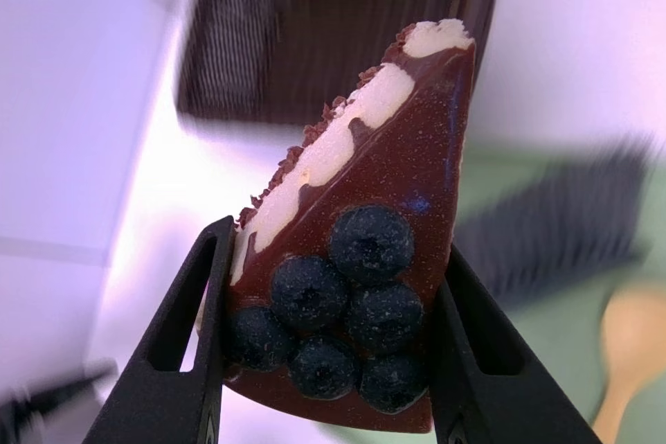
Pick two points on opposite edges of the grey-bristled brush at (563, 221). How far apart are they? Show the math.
True size ≈ 6.5 cm
Edges: (546, 176), (585, 278)
Size in pixels = √((585 − 546)² + (278 − 176)²) = 109 px
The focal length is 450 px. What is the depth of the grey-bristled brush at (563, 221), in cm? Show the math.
Depth = focal length × true size / size in pixels = 450 × 6.5 / 109 = 26.8 cm
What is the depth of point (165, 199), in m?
0.626
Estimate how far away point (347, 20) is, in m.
0.445
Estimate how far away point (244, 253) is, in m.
0.108
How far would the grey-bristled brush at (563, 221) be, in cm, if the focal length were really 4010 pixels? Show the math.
Depth = focal length × true size / size in pixels = 4010 × 6.5 / 109 = 239.1 cm
